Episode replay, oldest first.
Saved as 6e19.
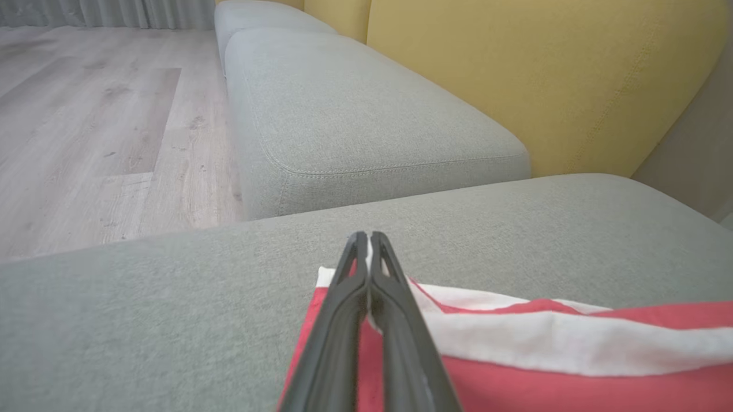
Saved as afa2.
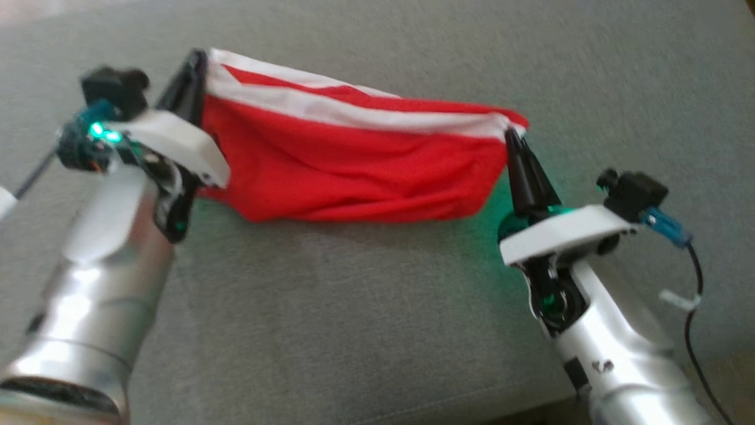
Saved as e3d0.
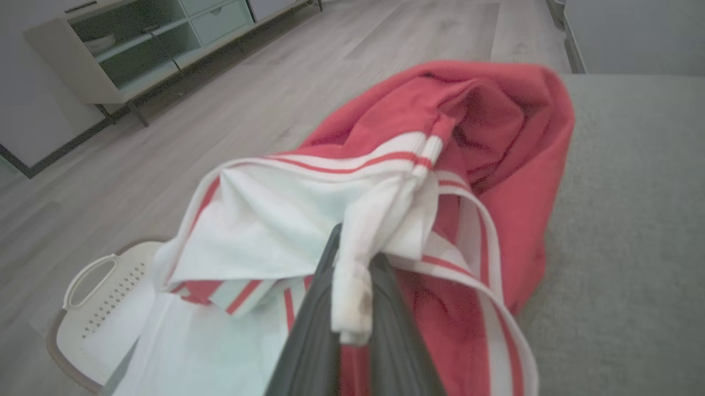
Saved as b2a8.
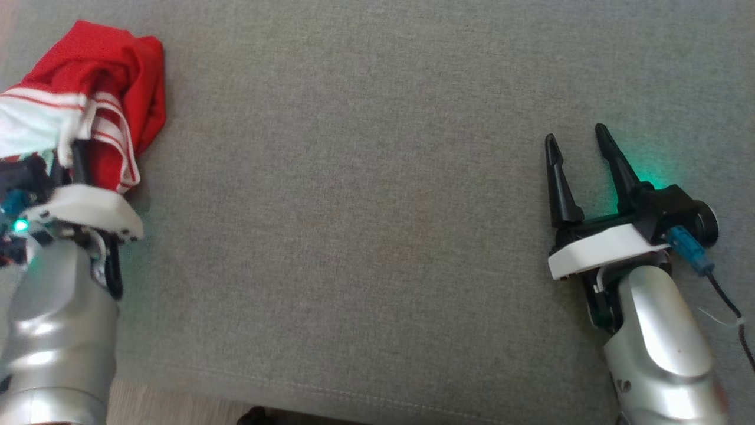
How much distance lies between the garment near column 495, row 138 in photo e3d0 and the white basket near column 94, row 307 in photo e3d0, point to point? They're about 0.684 m apart.
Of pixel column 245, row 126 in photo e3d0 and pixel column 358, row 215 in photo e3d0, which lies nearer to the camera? I'd say pixel column 358, row 215 in photo e3d0.
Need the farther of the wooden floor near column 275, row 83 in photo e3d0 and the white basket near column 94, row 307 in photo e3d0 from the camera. The wooden floor, it's more distant.
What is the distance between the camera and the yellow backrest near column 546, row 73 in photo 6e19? It's 0.590 m away.
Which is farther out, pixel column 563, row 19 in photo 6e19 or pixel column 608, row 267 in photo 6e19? Pixel column 563, row 19 in photo 6e19, it's more distant.
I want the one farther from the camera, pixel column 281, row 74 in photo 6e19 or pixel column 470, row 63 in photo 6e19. I think pixel column 470, row 63 in photo 6e19.
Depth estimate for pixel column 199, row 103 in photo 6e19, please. It's 1.350 m away.
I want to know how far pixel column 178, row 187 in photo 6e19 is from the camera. 0.850 m, roughly.
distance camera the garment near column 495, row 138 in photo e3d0 0.109 m.
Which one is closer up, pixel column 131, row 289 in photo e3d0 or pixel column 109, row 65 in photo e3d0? Pixel column 131, row 289 in photo e3d0.
